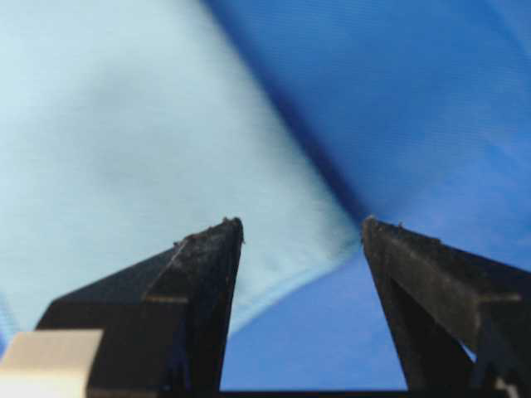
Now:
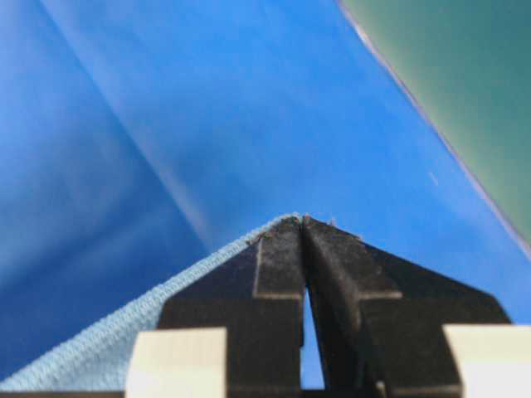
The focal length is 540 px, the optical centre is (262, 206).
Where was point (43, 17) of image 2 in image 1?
out of view
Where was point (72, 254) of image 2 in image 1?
out of view
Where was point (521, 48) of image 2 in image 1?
out of view
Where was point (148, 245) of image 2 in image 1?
out of view
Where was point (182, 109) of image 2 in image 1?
out of view
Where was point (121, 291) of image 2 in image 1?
out of view
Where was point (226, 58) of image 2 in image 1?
out of view
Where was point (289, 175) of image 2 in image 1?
out of view
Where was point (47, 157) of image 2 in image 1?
out of view
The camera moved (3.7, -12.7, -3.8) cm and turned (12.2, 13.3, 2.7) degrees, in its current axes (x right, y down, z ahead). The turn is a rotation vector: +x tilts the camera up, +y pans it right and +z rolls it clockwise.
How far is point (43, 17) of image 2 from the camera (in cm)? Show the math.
Match in image 1: out of view, so can't triangulate
Depth: about 31.3 cm
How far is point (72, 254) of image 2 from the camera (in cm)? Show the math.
Match in image 1: out of view, so can't triangulate
Depth: about 28.9 cm
